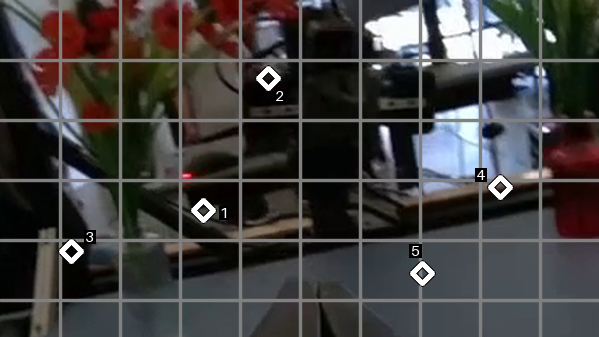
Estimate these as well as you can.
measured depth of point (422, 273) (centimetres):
58.5
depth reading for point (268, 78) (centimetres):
54.5
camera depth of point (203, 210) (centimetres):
106.9
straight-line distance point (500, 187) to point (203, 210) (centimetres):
55.3
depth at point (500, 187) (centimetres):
77.4
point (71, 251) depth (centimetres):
72.6
